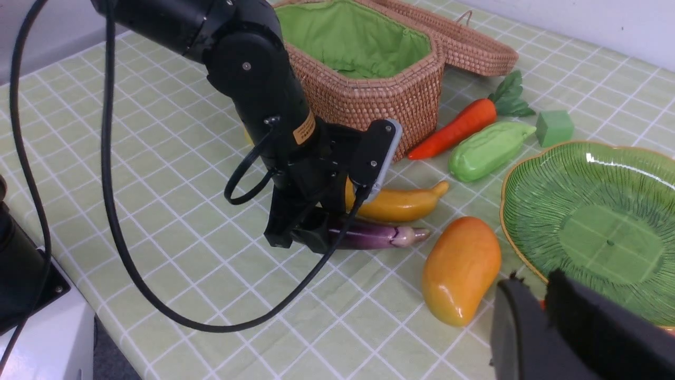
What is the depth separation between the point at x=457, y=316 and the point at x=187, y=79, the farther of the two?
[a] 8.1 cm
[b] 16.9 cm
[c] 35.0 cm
[c]
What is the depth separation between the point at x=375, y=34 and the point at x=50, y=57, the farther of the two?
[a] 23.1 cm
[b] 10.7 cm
[a]
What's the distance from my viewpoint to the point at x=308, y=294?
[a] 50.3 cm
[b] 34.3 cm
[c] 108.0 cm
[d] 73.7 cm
[a]
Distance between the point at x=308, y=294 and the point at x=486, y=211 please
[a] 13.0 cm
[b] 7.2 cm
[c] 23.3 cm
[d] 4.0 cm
[c]
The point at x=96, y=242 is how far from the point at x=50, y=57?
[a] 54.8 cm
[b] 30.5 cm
[a]
